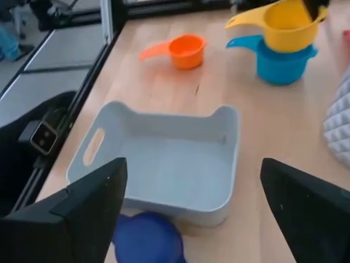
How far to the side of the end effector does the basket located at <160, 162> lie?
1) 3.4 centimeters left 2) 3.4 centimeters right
1
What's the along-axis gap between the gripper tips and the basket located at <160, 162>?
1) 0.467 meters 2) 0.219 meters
2
